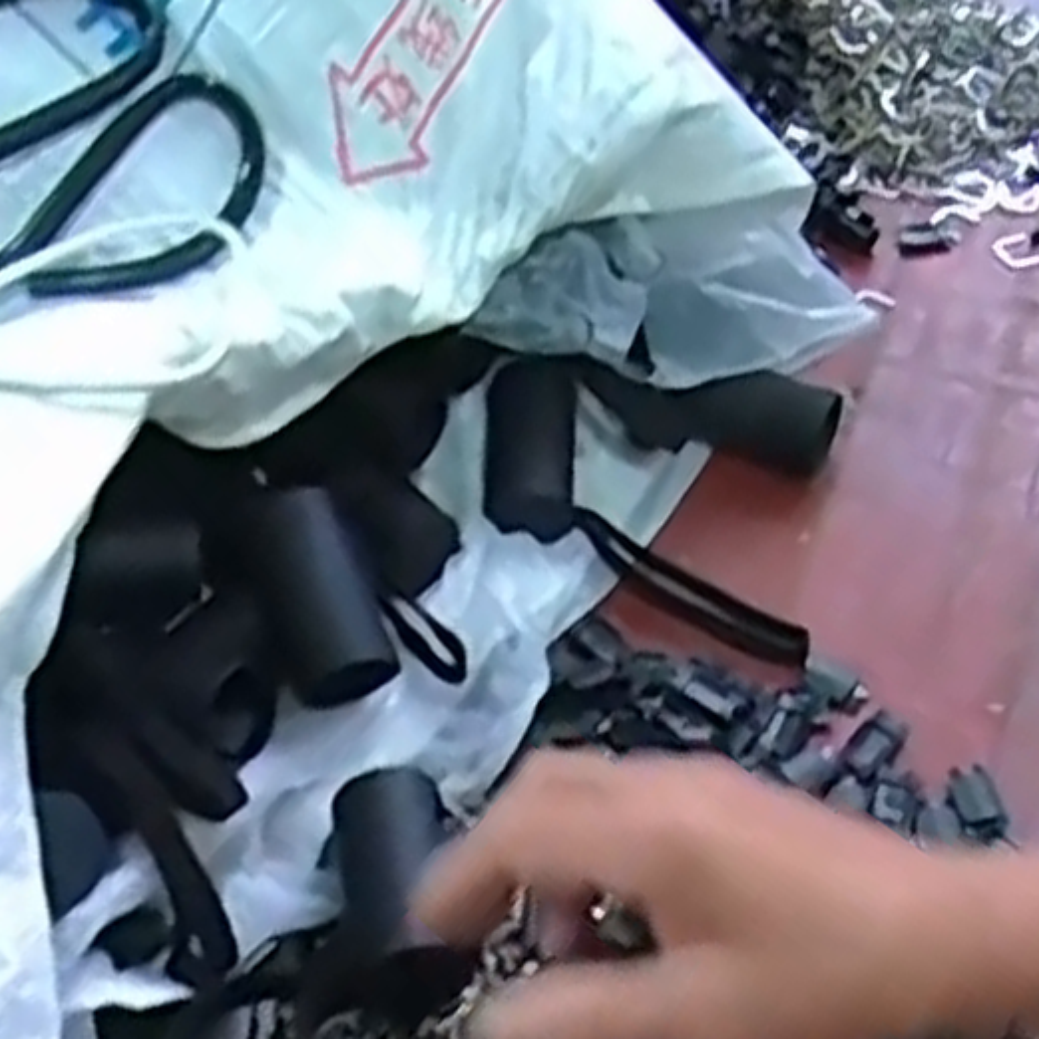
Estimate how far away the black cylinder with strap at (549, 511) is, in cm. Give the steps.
Edge pixels: (485, 458), (827, 458)
Physical size ≈ 11.5 cm
Apparent size = 827 - 485 = 342 px
Focal length ≈ 1480 px
Distance = focal length · physical size / apparent size = 1480 · 11.5 / 342 = 49.8 cm
